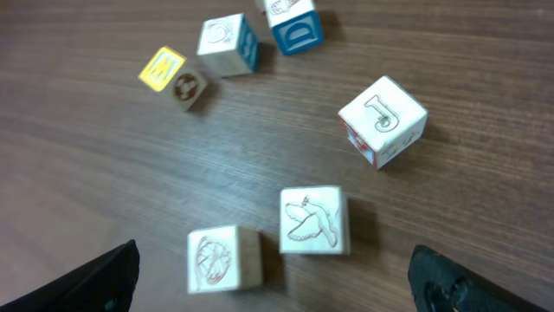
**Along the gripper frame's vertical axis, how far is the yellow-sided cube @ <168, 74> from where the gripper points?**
It's 4.1 centimetres up.

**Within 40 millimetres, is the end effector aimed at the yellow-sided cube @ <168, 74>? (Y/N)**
N

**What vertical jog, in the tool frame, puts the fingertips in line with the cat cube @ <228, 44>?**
You'd move 6.1 centimetres up.

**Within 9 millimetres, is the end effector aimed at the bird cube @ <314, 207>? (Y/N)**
N

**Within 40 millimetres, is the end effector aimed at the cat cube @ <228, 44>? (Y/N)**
N

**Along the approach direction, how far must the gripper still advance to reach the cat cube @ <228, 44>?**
12.7 centimetres more.

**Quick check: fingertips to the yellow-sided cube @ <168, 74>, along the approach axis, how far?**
12.8 centimetres forward.

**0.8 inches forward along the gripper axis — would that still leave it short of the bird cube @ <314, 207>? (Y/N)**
Y

